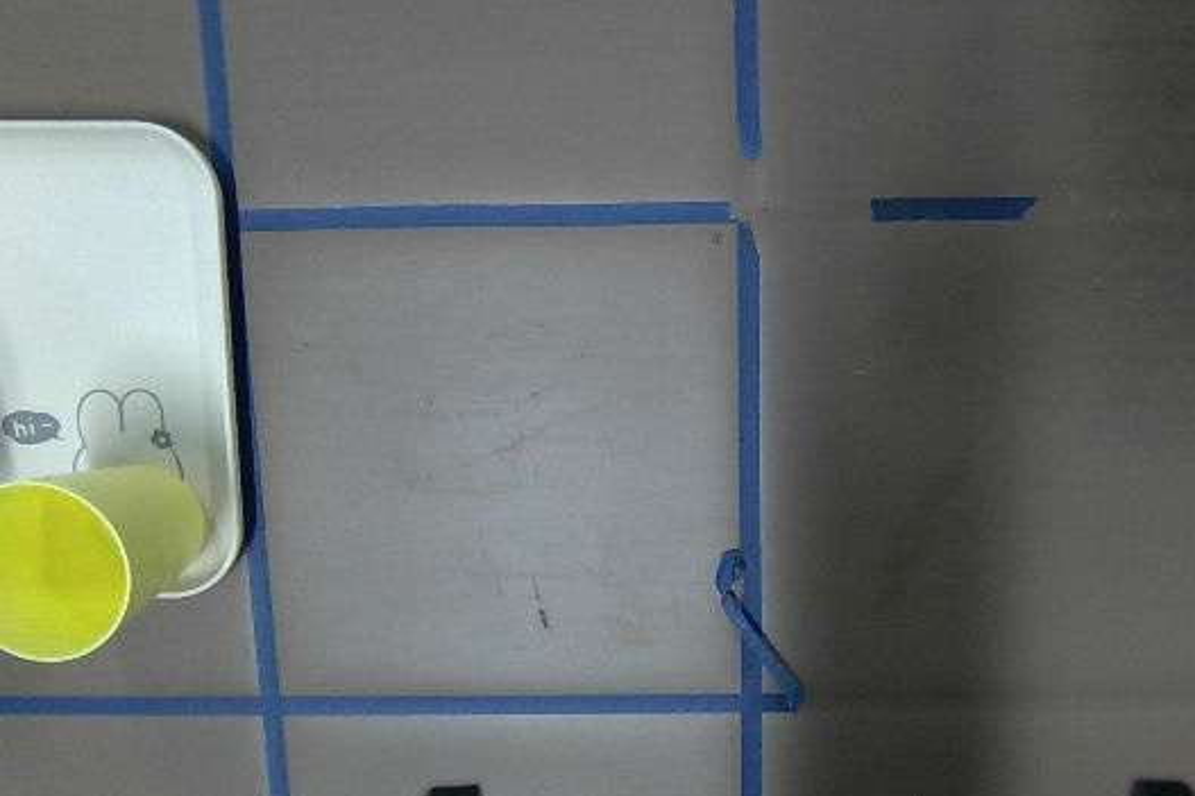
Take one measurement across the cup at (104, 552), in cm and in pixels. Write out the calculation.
Actual span: about 7.6 cm
Edges: (104, 468), (104, 640)
Apparent span = 640 - 468 = 172 px
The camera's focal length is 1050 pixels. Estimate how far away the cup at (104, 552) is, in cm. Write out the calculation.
Distance from the camera = focal length * actual span / apparent span = 1050 * 7.6 / 172 = 46.4 cm
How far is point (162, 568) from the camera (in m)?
0.453
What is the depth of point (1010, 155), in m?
0.472
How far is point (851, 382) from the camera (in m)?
0.490
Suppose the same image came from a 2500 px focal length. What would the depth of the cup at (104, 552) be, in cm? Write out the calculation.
Distance from the camera = focal length * actual span / apparent span = 2500 * 7.6 / 172 = 110.5 cm
